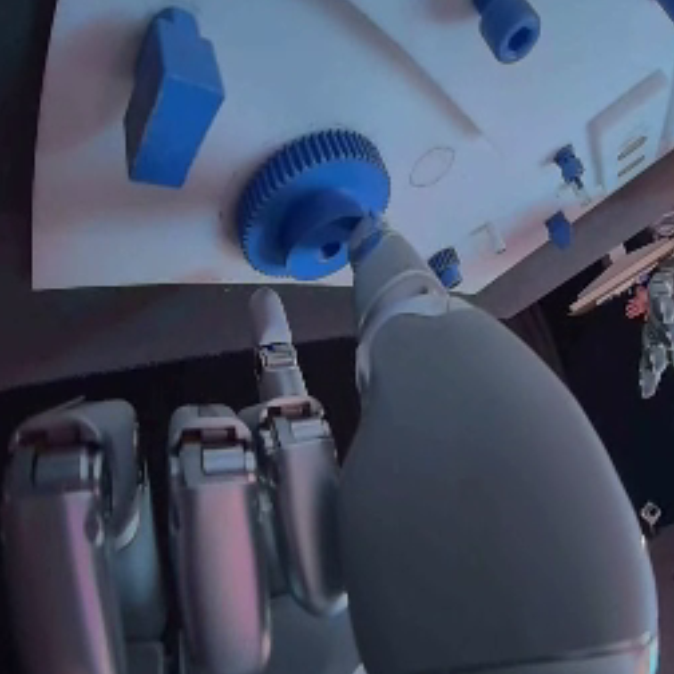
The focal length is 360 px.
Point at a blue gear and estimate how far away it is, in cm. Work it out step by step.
Position in the image: (298, 212)
Edge pixels: (264, 270), (359, 134)
Span in the image = √((359 − 264)² + (270 − 134)²) = 166 px
Physical span ≈ 5.4 cm
Distance from the camera = focal length × physical span ÷ span in the image = 360 × 5.4 ÷ 166 = 11.7 cm
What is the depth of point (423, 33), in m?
0.075
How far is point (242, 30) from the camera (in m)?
0.067
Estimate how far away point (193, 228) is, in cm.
12.0
